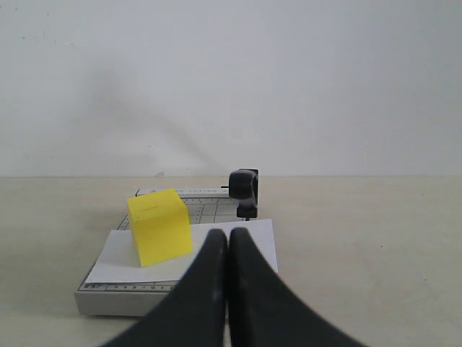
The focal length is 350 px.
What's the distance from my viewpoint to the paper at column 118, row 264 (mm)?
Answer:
Roughly 416 mm from the viewpoint.
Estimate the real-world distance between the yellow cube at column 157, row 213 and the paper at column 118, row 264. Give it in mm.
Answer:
79 mm
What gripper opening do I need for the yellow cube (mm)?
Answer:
64 mm or so.
